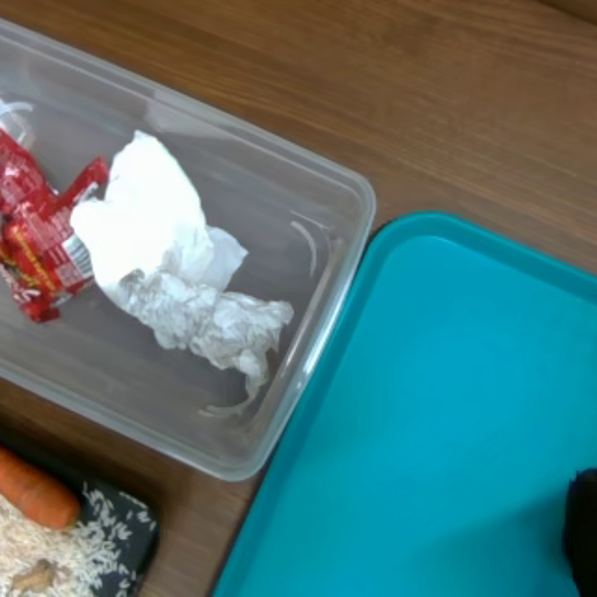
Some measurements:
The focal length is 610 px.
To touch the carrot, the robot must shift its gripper 161 mm to the left, 230 mm down and 224 mm forward.
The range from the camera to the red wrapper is 408 mm.
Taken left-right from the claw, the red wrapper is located 163 mm to the left.
